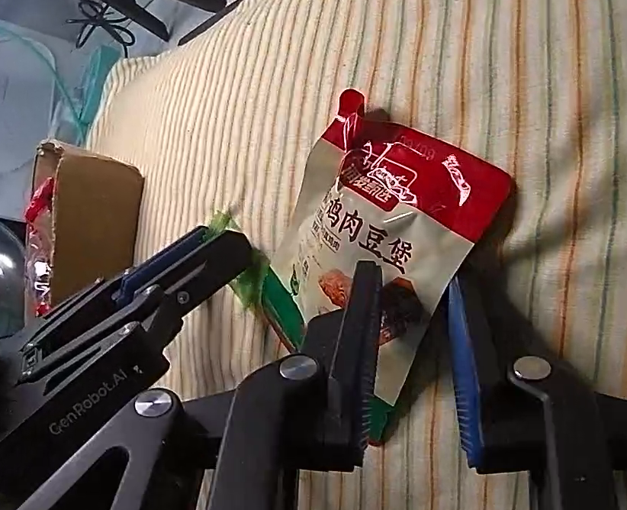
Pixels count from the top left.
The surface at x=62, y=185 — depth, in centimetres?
27.0cm or so.
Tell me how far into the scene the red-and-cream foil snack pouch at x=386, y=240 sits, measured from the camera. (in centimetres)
12.6cm or so.
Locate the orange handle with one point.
I can't see the orange handle here.
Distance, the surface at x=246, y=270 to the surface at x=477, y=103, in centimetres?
Close to 11.8cm.
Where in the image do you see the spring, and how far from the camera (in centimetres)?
This image doesn't seem to have a spring in it.
